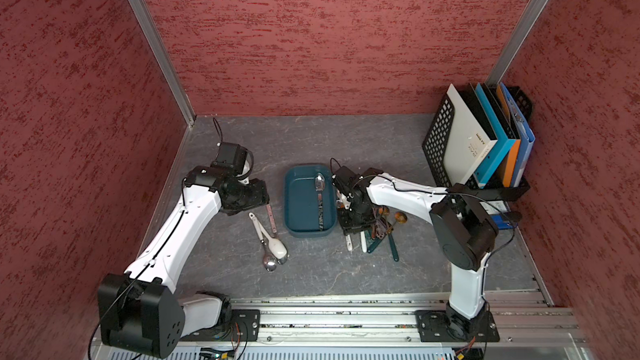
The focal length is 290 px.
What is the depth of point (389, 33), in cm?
96.8
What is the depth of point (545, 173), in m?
0.869
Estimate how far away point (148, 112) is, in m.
0.964
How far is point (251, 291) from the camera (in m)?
0.810
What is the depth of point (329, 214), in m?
0.954
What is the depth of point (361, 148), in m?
1.136
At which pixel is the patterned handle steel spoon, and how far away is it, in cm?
(319, 182), 100.5 cm
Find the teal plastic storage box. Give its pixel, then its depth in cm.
(300, 205), 96.4 cm
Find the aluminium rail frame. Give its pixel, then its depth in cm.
(513, 340), 73.4 cm
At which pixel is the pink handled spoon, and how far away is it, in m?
(270, 261), 0.863 m
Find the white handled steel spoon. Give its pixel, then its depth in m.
(269, 263), 0.858 m
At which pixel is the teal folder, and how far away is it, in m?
(503, 145), 0.778 m
